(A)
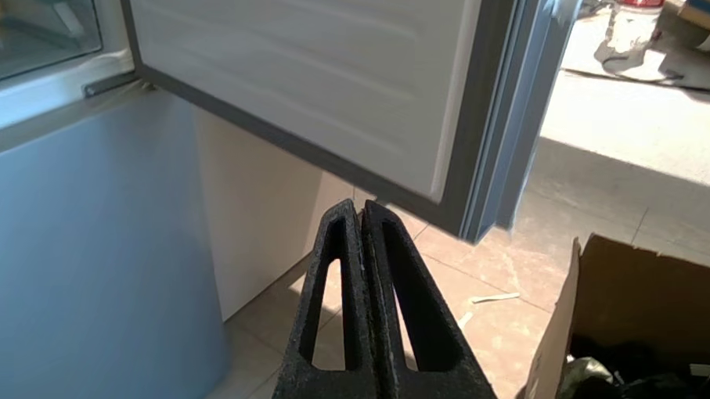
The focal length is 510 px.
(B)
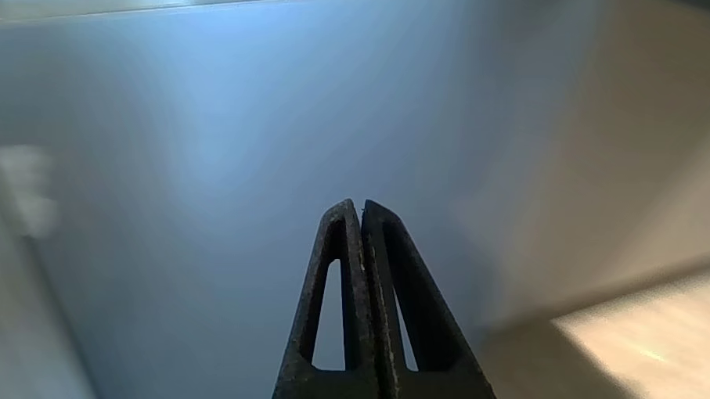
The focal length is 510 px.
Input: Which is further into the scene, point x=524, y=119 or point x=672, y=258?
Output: Point x=672, y=258.
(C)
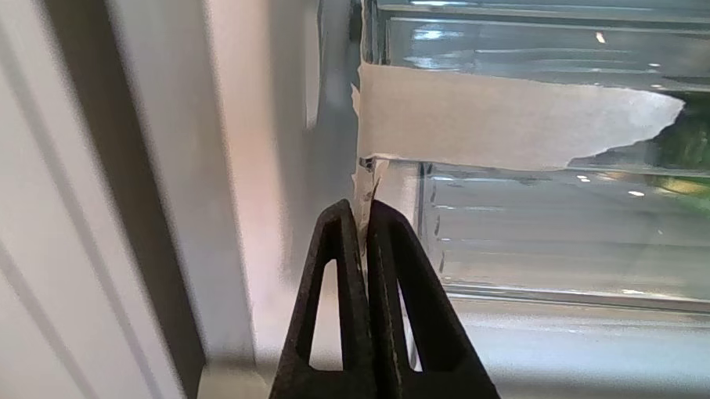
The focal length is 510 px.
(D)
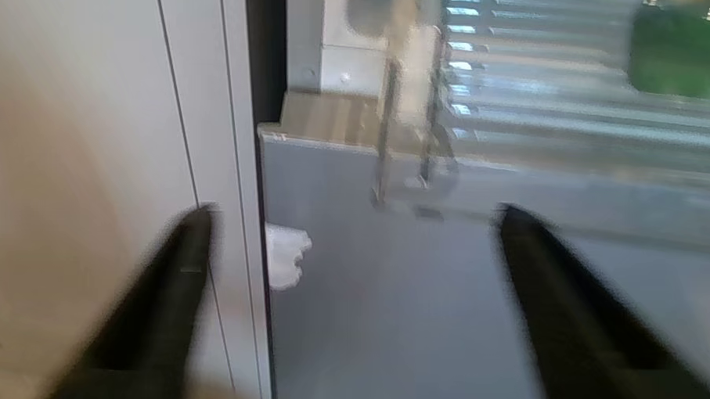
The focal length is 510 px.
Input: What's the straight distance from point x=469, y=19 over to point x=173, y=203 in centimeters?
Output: Approx. 38.0cm.
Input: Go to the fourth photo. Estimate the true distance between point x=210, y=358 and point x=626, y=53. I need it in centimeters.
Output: Approx. 72.3cm.
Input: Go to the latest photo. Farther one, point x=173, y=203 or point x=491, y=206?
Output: Point x=173, y=203.
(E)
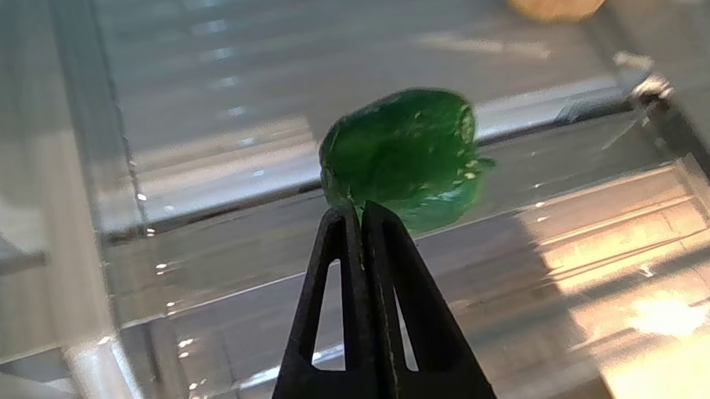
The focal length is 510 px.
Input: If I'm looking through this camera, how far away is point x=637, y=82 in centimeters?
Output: Approx. 38.3cm.
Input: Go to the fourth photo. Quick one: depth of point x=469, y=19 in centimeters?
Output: Approx. 36.2cm.
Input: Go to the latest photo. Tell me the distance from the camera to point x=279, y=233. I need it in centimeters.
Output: Approx. 34.0cm.
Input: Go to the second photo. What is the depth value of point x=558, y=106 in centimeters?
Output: Approx. 62.4cm.
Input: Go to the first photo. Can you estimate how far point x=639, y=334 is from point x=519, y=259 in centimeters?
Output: Approx. 48.0cm.
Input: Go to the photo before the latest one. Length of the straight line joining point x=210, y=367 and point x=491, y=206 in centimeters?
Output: Approx. 64.4cm.
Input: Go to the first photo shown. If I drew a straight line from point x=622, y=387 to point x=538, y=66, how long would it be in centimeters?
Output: Approx. 89.5cm.
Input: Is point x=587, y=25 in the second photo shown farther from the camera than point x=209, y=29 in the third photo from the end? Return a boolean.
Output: True
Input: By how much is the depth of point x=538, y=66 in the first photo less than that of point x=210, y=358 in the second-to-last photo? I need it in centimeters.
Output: 42.1cm.
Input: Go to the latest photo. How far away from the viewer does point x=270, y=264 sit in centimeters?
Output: Approx. 33.3cm.
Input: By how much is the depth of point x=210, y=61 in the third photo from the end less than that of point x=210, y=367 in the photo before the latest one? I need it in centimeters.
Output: 70.0cm.
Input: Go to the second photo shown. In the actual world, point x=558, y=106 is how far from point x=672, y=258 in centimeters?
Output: Approx. 56.4cm.
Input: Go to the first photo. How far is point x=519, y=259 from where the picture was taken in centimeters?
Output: Approx. 155.9cm.
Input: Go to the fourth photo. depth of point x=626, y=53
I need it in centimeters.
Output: Approx. 36.7cm.
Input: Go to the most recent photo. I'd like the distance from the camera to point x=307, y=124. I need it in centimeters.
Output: Approx. 33.1cm.
